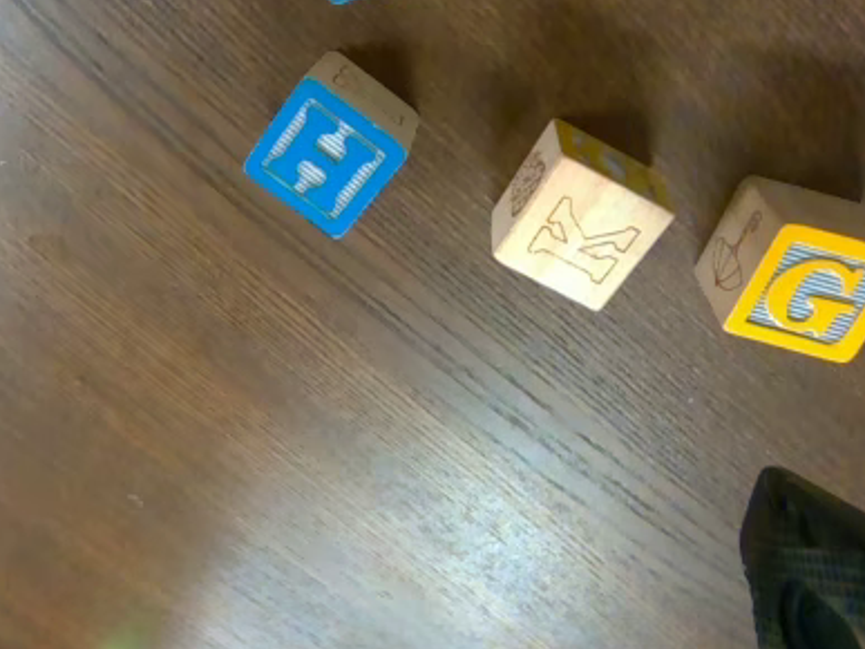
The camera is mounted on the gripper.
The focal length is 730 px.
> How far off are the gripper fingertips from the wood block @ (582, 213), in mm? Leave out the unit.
102
